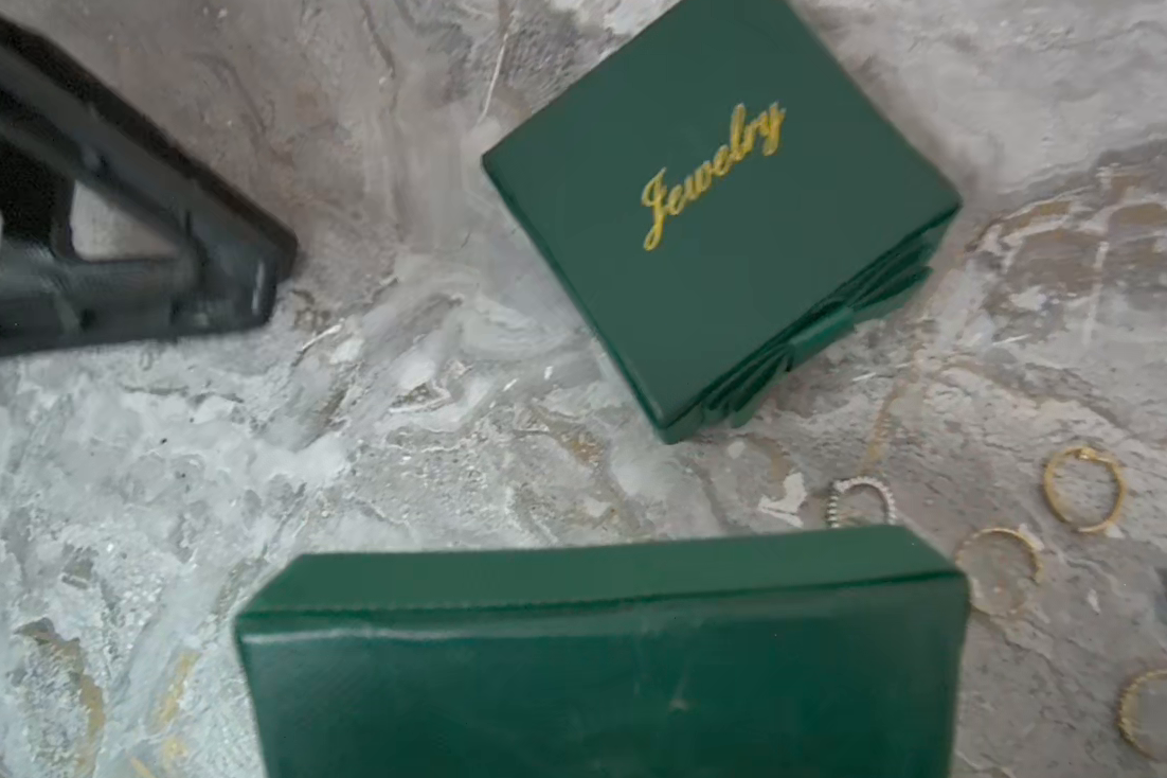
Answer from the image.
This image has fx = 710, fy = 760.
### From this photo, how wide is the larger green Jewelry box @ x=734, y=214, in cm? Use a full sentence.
Width-wise, the larger green Jewelry box @ x=734, y=214 comes in at 8 centimetres.

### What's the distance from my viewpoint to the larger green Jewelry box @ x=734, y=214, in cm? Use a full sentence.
The larger green Jewelry box @ x=734, y=214 appears at a camera distance of 17 centimetres.

